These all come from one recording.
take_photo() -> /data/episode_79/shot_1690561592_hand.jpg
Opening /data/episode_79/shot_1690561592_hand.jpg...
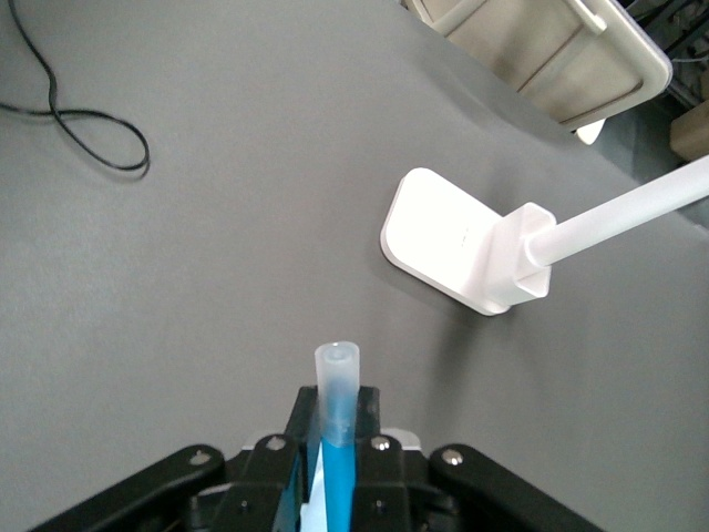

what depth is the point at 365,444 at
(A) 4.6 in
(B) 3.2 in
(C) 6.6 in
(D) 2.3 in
A

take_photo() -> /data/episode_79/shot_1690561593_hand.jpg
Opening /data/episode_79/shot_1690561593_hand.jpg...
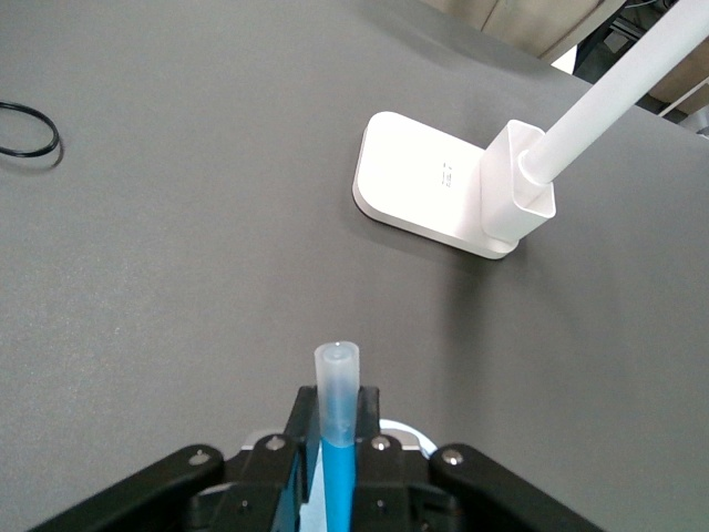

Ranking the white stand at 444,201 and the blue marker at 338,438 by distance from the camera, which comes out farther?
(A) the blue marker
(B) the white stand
B

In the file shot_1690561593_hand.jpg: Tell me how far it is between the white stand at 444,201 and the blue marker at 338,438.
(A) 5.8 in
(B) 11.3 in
B

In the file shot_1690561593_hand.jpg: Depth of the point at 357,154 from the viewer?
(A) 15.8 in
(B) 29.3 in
A

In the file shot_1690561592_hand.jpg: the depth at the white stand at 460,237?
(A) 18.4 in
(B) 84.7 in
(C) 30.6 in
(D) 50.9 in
A

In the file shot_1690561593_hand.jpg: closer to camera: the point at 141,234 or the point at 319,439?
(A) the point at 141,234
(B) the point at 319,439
B

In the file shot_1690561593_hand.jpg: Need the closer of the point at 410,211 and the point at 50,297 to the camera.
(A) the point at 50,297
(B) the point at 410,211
A

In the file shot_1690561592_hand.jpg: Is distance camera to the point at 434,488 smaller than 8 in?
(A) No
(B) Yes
B

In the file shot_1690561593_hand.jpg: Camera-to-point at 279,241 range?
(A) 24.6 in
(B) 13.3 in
B

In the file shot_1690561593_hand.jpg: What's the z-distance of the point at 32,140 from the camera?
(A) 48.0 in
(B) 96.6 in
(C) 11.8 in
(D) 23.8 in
C

